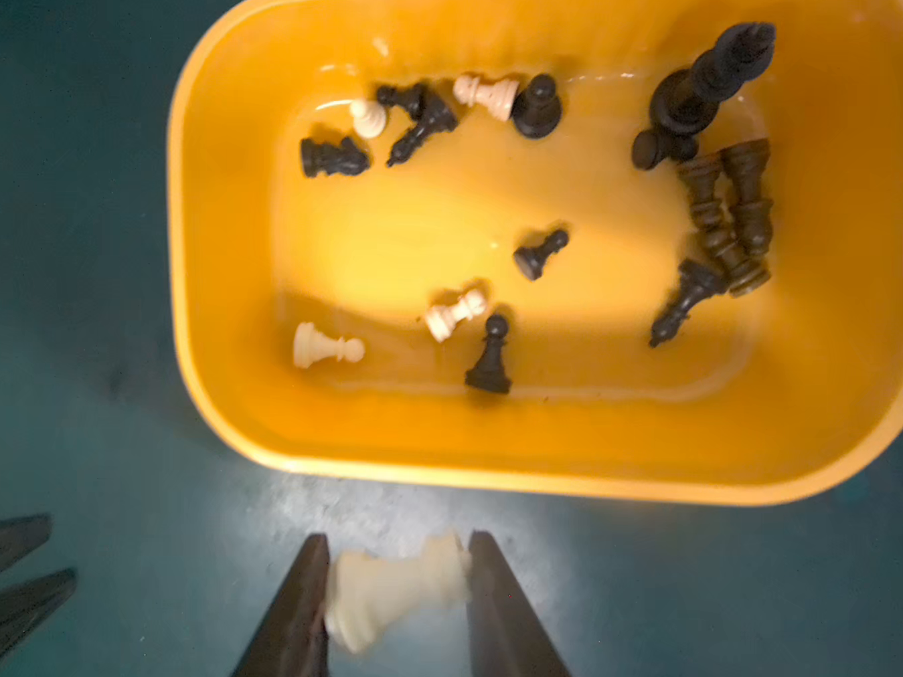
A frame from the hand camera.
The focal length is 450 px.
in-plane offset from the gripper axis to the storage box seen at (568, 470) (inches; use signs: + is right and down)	[2.4, 1.0]
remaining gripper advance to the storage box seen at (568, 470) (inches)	2.0
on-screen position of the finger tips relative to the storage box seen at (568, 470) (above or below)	below
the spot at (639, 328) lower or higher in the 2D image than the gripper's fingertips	higher
